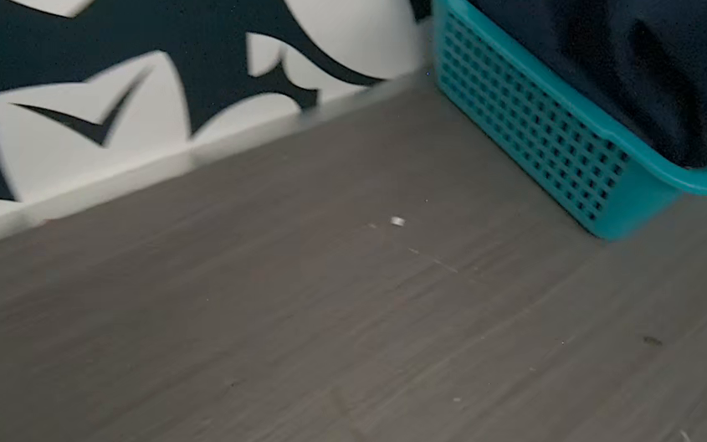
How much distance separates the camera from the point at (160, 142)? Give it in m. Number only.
0.422
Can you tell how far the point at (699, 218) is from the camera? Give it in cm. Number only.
44.5
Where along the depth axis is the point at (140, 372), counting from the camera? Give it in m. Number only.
0.317
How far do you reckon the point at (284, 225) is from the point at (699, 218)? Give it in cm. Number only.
32.3
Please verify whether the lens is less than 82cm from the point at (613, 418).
yep
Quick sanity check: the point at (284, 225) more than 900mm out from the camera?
nope
